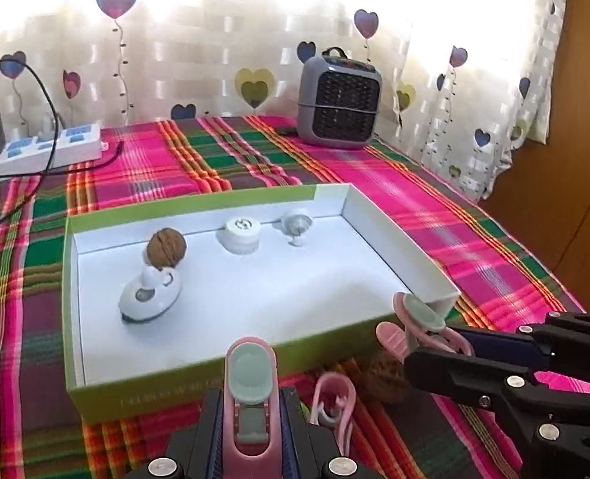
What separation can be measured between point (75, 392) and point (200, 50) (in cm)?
54.2

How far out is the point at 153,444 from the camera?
140mm

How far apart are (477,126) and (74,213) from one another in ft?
3.109

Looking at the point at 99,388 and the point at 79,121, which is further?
the point at 79,121

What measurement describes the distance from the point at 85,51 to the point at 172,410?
20.17 inches

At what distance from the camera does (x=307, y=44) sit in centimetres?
57.4

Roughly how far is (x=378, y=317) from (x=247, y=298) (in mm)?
88

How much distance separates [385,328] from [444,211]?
0.307 m

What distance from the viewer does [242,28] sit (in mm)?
523

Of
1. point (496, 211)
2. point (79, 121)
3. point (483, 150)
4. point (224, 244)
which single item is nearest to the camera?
point (224, 244)

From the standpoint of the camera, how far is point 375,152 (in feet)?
1.764

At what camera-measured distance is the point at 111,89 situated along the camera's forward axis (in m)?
0.466

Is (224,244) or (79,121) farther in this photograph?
(79,121)

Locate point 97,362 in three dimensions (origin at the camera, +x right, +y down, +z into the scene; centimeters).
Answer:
(-10.8, 6.5, 16.7)

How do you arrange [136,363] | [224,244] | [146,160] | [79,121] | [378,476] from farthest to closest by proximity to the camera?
[79,121] → [146,160] → [224,244] → [136,363] → [378,476]

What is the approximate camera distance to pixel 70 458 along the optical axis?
0.121m

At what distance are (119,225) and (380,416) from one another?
21.7cm

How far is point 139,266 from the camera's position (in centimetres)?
23.6

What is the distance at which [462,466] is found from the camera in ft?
0.514

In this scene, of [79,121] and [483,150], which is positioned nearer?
[79,121]

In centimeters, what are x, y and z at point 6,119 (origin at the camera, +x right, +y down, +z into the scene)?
(-43.3, -21.7, 40.6)

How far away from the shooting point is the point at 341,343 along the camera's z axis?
188 mm

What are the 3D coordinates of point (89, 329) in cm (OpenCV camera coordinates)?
(-12.2, 5.0, 18.3)
